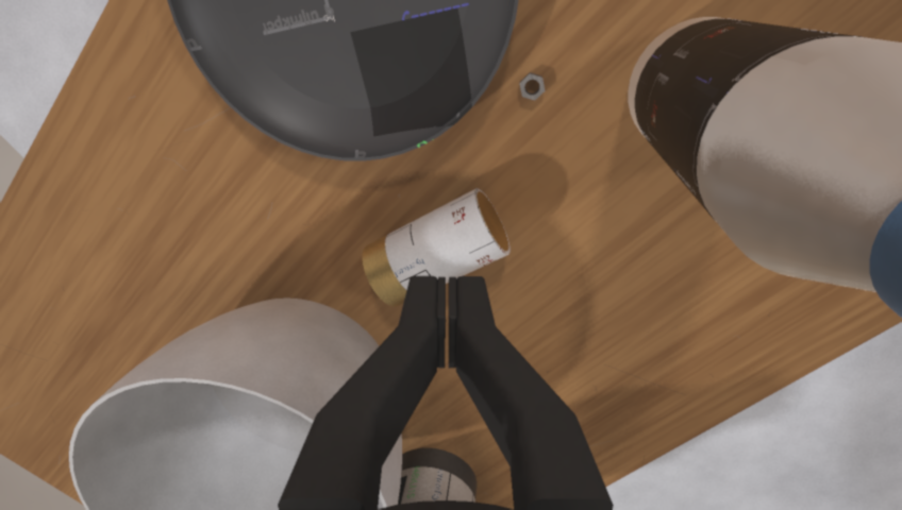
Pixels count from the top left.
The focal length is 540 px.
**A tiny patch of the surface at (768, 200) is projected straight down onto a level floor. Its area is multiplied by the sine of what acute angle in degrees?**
around 23°

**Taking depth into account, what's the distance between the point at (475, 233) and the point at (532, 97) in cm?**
around 6.2cm

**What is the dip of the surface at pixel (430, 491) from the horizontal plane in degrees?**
around 90°

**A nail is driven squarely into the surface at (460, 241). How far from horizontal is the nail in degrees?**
around 77°

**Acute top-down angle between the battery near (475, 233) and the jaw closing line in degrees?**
around 31°

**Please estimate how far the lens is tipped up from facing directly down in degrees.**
around 27°

